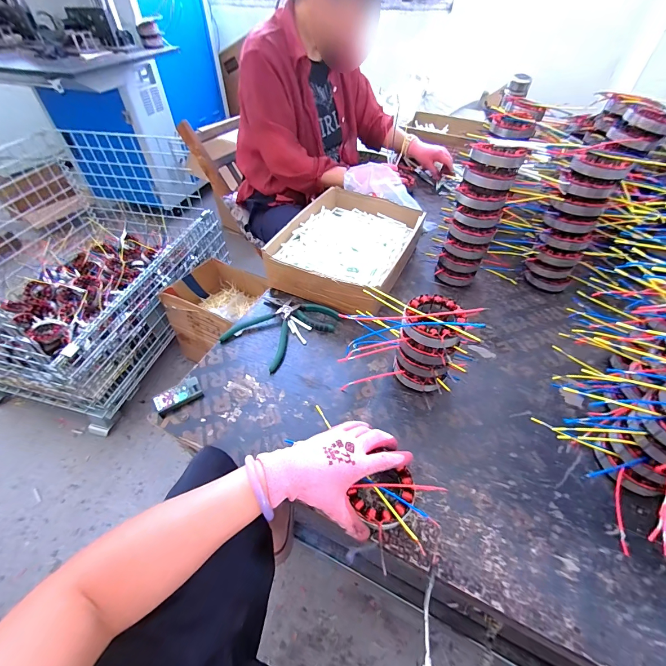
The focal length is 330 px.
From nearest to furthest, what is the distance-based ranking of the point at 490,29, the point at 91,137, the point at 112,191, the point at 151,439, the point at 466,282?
the point at 466,282 < the point at 151,439 < the point at 91,137 < the point at 112,191 < the point at 490,29

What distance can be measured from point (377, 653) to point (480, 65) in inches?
86.76

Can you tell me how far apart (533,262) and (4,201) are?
5.502 ft

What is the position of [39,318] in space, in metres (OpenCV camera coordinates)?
(-0.984, -0.048, 1.095)

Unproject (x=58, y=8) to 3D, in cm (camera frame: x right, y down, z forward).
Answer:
(-118.0, -139.6, 140.5)

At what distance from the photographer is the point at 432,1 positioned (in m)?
1.415

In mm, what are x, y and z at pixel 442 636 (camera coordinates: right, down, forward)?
(240, 669, 719)

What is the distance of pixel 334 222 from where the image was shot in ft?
2.408

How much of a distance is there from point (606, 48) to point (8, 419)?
8.867 feet

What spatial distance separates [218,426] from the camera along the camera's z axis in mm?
477

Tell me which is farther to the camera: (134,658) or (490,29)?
(490,29)

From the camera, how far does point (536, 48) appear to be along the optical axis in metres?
1.480

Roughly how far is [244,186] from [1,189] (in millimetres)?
856

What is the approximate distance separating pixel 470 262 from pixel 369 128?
0.657 m

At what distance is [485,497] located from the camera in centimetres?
41.8

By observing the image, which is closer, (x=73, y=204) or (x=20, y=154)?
(x=20, y=154)

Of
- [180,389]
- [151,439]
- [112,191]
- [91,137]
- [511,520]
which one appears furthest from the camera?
[112,191]

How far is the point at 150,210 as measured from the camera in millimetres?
1348

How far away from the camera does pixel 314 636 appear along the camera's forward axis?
738 mm

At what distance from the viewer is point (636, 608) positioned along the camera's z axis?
34.5cm

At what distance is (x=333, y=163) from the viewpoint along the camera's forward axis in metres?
0.876

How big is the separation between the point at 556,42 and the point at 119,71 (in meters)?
1.863

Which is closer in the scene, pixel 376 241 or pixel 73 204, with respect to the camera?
pixel 376 241
